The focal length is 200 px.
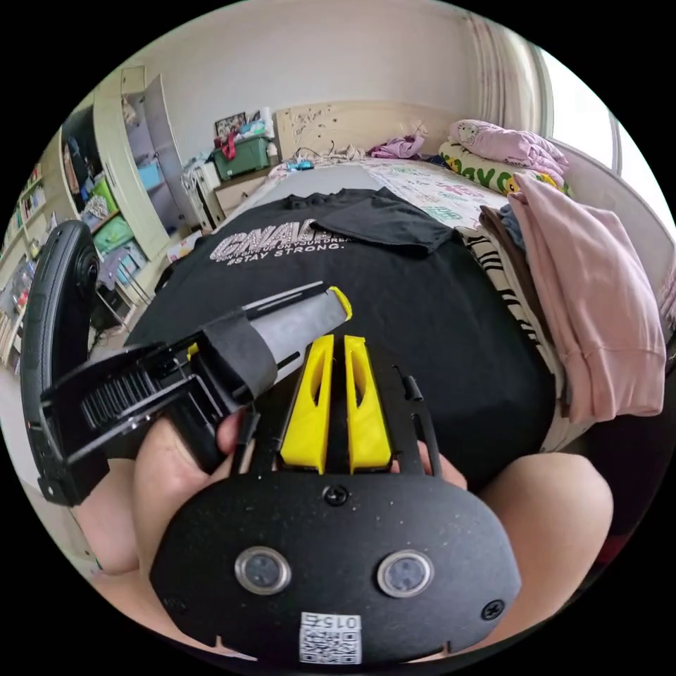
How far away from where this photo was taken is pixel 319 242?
13.43 inches

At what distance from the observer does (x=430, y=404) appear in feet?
0.521

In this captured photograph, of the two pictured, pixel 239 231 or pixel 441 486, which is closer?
pixel 441 486

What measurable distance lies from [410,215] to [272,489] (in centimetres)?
49.6

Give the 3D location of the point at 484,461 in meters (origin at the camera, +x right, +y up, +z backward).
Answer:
(0.130, -0.103, -0.126)

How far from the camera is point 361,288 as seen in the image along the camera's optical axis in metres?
0.252

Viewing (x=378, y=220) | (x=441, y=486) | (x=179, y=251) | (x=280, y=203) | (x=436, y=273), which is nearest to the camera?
(x=441, y=486)

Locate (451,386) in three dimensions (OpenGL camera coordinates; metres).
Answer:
(0.107, -0.040, -0.165)

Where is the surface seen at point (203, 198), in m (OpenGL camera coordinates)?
(-1.350, 1.459, -1.398)

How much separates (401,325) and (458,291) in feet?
0.363

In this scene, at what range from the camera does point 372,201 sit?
17.74 inches

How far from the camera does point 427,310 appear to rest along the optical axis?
21.9cm

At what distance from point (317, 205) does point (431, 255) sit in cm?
37.7

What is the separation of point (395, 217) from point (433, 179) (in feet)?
2.620

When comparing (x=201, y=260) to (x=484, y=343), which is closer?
(x=484, y=343)

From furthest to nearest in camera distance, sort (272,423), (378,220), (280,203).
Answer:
1. (280,203)
2. (378,220)
3. (272,423)

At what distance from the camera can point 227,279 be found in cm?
30.9

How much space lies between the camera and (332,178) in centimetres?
78.7

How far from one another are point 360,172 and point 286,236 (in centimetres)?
90.1

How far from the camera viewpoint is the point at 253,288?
0.281 metres

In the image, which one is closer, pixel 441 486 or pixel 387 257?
pixel 441 486

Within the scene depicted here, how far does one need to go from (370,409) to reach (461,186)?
45.96 inches

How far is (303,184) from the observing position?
0.765m
